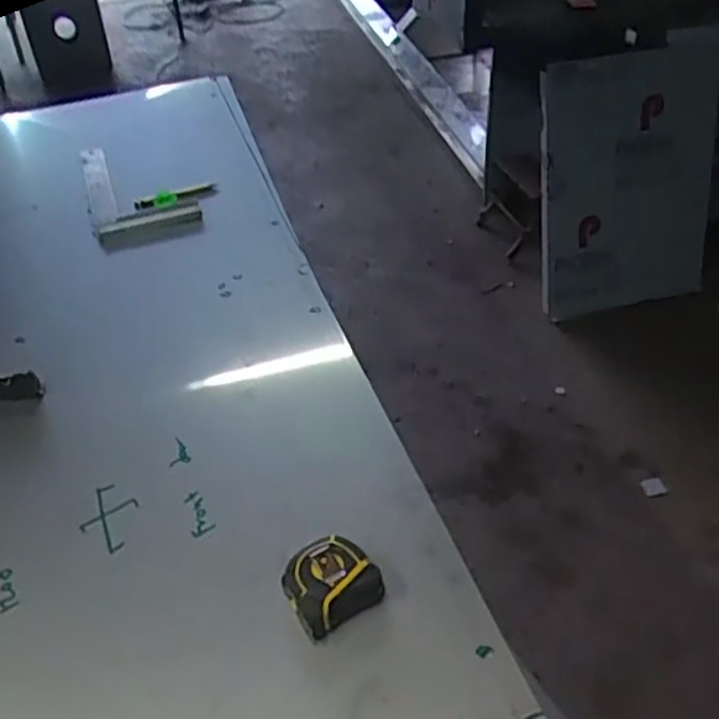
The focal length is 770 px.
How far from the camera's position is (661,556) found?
154.9 centimetres

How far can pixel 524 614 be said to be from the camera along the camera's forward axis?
4.837ft

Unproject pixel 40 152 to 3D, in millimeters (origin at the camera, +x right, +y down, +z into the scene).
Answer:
(-538, -349, 1292)

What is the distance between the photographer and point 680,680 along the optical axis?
1356mm

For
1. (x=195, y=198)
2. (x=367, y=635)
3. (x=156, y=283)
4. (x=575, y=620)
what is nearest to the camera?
(x=367, y=635)

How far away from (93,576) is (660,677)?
3.594ft

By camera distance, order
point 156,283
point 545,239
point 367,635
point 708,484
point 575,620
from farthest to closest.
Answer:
point 545,239 → point 708,484 → point 575,620 → point 156,283 → point 367,635

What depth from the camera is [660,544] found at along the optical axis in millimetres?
1571

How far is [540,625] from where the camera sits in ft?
4.782

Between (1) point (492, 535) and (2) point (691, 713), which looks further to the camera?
(1) point (492, 535)

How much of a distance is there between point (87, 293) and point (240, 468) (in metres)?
0.419

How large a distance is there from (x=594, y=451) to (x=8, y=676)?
147.1 cm

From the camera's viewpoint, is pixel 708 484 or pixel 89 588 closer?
pixel 89 588

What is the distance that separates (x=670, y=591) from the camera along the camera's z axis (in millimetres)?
1489

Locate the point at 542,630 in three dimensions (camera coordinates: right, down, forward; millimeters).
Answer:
(347, 513, 1450)

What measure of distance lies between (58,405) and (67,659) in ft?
1.120

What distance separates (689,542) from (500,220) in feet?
4.089

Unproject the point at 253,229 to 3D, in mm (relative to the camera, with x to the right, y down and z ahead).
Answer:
(-153, -189, 1112)

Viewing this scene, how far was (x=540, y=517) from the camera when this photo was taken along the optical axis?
1.661 metres

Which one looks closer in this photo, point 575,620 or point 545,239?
point 575,620

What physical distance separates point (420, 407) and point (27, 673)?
1.342m

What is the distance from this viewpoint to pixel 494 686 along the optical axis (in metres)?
0.582

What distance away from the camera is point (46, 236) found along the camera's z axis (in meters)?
1.110
